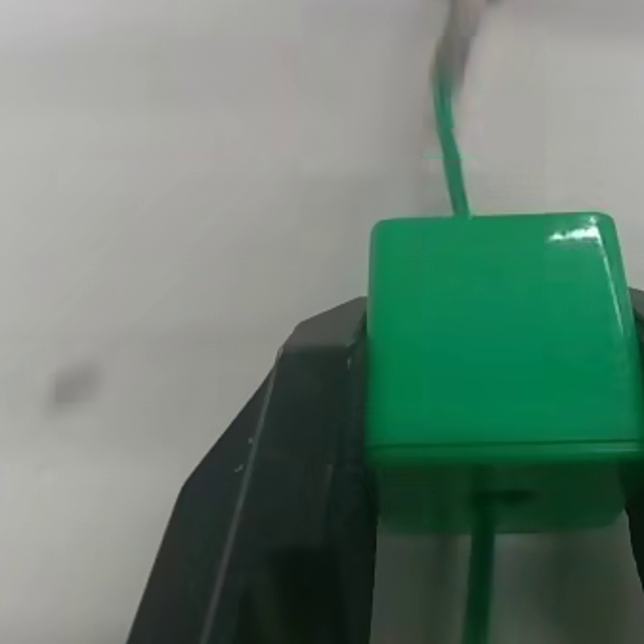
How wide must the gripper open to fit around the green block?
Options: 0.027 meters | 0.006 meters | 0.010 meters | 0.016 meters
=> 0.027 meters
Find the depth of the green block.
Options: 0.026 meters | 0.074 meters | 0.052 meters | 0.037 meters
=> 0.074 meters
